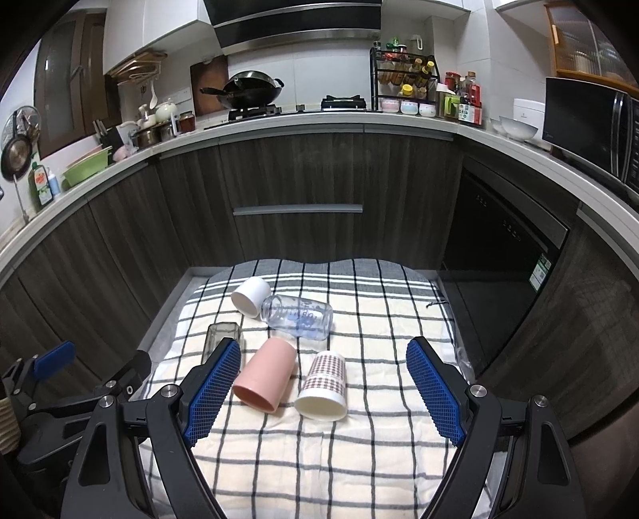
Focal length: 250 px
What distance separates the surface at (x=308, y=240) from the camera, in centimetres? 112.4cm
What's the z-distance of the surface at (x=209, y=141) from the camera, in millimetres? 835mm
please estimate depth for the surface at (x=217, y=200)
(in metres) 1.020m
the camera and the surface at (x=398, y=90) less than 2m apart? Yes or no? yes
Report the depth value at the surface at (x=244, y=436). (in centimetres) 29.3cm
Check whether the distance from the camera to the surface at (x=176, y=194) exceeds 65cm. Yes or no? yes
